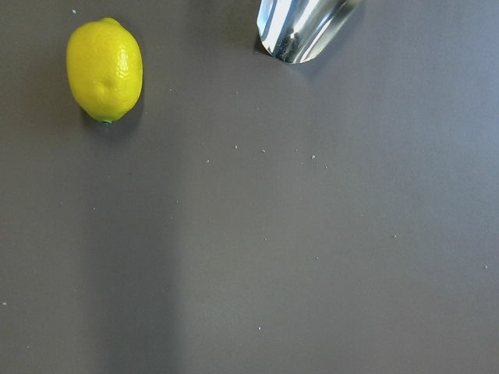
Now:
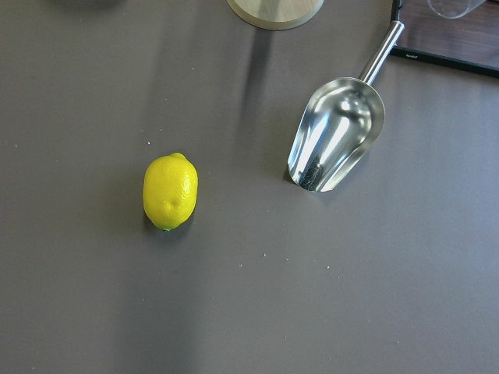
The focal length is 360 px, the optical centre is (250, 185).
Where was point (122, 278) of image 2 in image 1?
[65, 185]
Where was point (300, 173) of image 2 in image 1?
[275, 40]
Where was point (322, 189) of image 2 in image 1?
[303, 60]
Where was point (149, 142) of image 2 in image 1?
[74, 11]
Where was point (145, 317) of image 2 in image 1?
[99, 227]
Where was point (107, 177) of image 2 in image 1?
[26, 60]
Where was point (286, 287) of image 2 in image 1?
[264, 182]
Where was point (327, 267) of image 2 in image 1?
[313, 157]
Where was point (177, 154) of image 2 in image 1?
[107, 19]
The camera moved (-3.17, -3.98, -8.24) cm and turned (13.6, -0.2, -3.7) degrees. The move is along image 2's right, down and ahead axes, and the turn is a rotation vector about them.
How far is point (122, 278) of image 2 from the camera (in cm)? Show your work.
Same point in image 1: (65, 185)
Lens distortion: small
With the camera's turn undone = (65, 185) rotated by (-13.6, 0.2, 3.7) degrees = (60, 260)
Shift in x = 60 − 122 = -62 px
Pixels from centre = 60 − 250 = -190 px
Depth = (focal length × move right − pixels from centre × move ahead) ÷ shift = (360 × (-3.17) − (-190) × (-8.24)) ÷ (-62) = (-1141.2 − 1565.6) ÷ (-62) = -2706.8 ÷ (-62) = 43.7 cm
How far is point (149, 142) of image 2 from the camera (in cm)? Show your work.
Same point in image 1: (74, 11)
Lens distortion: small
With the camera's turn undone = (74, 11) rotated by (-13.6, 0.2, 3.7) degrees = (98, 98)
Shift in x = 98 − 149 = -51 px
Pixels from centre = 98 − 250 = -152 px
Depth = (focal length × move right − pixels from centre × move ahead) ÷ shift = (360 × (-3.17) − (-152) × (-8.24)) ÷ (-51) = (-1141.2 − 1252.48) ÷ (-51) = -2393.68 ÷ (-51) = 46.9 cm
